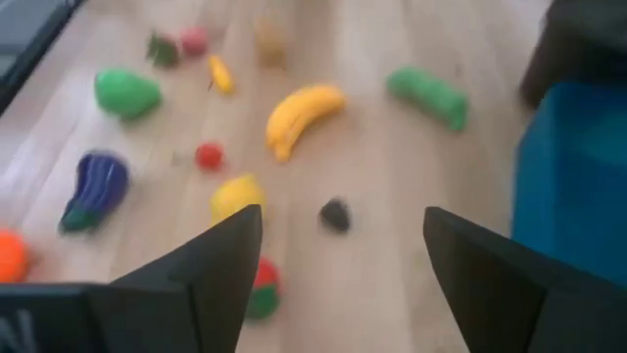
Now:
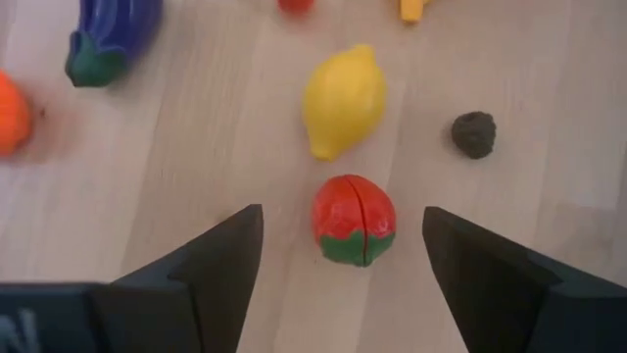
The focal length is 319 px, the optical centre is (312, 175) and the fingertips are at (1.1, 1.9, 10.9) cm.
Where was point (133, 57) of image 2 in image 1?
[106, 211]
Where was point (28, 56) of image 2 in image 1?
[37, 224]
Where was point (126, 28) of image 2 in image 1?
[103, 192]
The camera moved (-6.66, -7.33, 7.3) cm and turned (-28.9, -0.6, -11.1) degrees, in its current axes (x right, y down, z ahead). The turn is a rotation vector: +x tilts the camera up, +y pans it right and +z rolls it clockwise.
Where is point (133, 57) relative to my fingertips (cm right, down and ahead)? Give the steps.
Same point in image 1: (106, 211)
Lens distortion: small
Without the rotation = (106, 211) rotated by (28.9, 0.6, 11.1) degrees = (102, -2)
Shift in y = -2 - 57 = -59 px
Pixels from centre = -2 - 175 = -177 px
Depth = (focal length * move down - pixels from centre * move ahead) / shift = (319 * (-7.33) - (-177) * 7.3) / (-59) = (-2338.27 - (-1292.1)) / (-59) = -1046.17 / (-59) = 17.7 cm
Right of the camera = (x - centre x) * depth / focal length = (133 - 312) * 17.7 / 319 = -9.9 cm
Down from the camera = (y - centre y) * depth / focal length = (57 - 175) * 17.7 / 319 = -6.5 cm
From the fingertips = (right, down, depth) - fingertips = (-9.9, -6.5, 17.7) - (1.1, 1.9, 10.9) = (-11.0, -8.4, 6.8) cm
Would the fingertips close on that exact spot? no
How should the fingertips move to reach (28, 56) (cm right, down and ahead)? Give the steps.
Same point in image 1: (37, 224)
Lens distortion: small
Without the rotation = (37, 224) rotated by (28.9, 0.6, 11.1) degrees = (28, -2)
Shift in y = -2 - 56 = -58 px
Pixels from centre = -2 - 175 = -177 px
Depth = (focal length * move down - pixels from centre * move ahead) / shift = (319 * (-7.33) - (-177) * 7.3) / (-58) = (-2338.27 - (-1292.1)) / (-58) = -1046.17 / (-58) = 18.0 cm
Right of the camera ~ -16.2 cm
Down from the camera ~ -6.8 cm
From the fingertips = (right, down, depth) - fingertips = (-16.2, -6.8, 18.0) - (1.1, 1.9, 10.9) = (-17.3, -8.7, 7.1) cm
Would the fingertips close on that exact spot? no
